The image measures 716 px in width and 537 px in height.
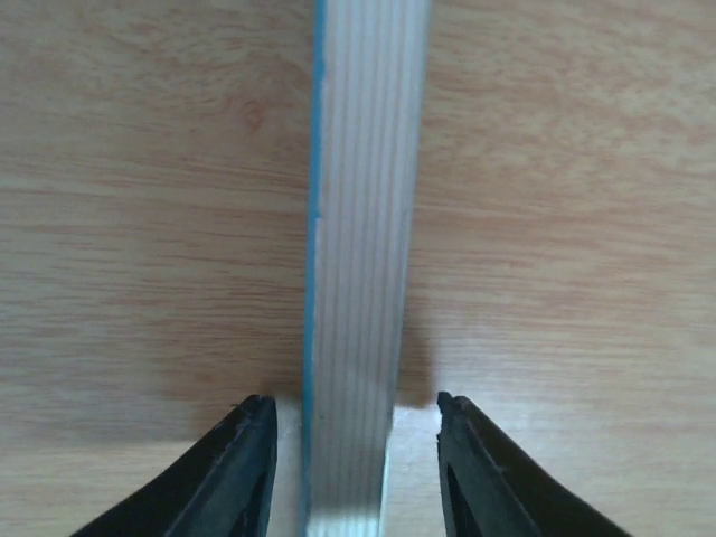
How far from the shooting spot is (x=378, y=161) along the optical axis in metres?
0.082

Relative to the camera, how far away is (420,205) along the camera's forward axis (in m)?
0.091

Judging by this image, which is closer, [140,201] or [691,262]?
[140,201]

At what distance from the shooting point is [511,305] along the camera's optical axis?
10.0cm

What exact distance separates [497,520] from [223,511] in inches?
1.68

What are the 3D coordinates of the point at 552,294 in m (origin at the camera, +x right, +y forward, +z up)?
(0.046, 0.101, -0.007)

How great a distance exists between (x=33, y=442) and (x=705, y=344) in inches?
6.32

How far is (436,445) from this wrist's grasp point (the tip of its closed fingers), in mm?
25

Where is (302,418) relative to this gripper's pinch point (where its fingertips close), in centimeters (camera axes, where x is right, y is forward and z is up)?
(-1.2, 0.1, 0.0)

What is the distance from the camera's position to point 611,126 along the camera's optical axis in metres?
0.093

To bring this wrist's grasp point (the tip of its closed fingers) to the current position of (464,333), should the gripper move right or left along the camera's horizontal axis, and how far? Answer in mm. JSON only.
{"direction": "right", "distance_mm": 25}

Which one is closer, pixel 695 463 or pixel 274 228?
pixel 274 228

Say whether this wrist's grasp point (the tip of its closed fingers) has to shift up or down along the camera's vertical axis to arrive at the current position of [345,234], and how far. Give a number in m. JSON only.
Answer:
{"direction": "up", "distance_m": 0.040}

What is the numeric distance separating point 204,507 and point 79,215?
0.057 m

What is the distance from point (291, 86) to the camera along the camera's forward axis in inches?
3.21

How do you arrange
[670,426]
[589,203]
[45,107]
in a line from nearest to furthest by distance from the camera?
[45,107] < [589,203] < [670,426]

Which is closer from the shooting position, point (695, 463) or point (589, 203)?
point (589, 203)

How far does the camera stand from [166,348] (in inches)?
3.56

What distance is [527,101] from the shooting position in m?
0.089

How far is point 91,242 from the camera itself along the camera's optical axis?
0.272ft

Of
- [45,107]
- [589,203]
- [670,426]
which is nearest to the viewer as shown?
[45,107]

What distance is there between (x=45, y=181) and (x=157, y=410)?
0.050m

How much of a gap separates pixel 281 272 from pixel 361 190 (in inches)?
0.94

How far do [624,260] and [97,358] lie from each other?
118 millimetres

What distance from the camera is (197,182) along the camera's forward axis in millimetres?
83

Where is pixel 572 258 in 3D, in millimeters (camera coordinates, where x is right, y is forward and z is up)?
(50, 100, 1)

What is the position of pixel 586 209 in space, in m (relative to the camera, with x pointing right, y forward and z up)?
(0.052, 0.097, 0.012)
